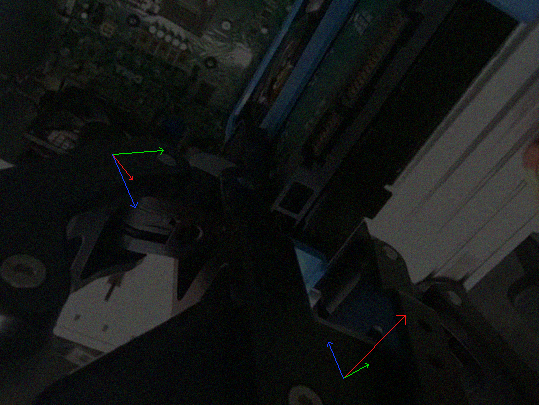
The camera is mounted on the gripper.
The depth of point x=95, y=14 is 399 millimetres.
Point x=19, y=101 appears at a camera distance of 363 millimetres.
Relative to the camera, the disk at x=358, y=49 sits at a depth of 114 millimetres.
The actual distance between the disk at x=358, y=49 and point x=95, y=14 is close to 354 millimetres.
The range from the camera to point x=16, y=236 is 71 millimetres.
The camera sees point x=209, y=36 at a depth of 411 millimetres.
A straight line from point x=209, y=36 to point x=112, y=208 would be 351 millimetres long.
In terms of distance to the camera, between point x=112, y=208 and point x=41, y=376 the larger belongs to point x=112, y=208.
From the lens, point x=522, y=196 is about 525 millimetres away.
